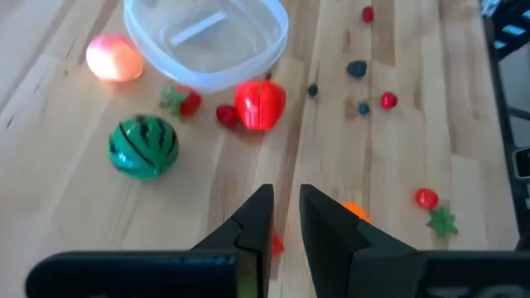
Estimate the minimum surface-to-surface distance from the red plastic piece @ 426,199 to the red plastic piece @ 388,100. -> 0.113 m
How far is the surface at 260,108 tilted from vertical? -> 58 deg
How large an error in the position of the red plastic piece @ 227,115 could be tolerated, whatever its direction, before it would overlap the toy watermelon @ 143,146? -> 0.058 m
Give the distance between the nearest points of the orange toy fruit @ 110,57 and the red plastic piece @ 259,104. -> 0.105 m
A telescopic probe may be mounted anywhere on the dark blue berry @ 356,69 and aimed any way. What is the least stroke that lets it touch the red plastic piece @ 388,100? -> 0.039 m
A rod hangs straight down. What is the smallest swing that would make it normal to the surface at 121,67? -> 56 deg
